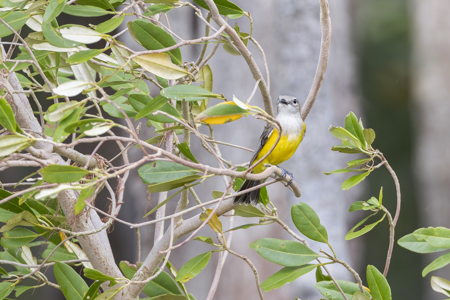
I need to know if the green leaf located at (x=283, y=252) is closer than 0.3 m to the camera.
No.
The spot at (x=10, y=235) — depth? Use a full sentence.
From where the picture was taken, the spot at (x=10, y=235) is about 0.774 m away.
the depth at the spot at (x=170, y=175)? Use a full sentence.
In this image, the depth of the spot at (x=170, y=175) is roughly 0.750 m.
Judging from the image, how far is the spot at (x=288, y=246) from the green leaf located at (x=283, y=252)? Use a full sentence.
The Euclidean distance from the spot at (x=288, y=246) to the green leaf located at (x=283, y=252) measures 0.008 m.
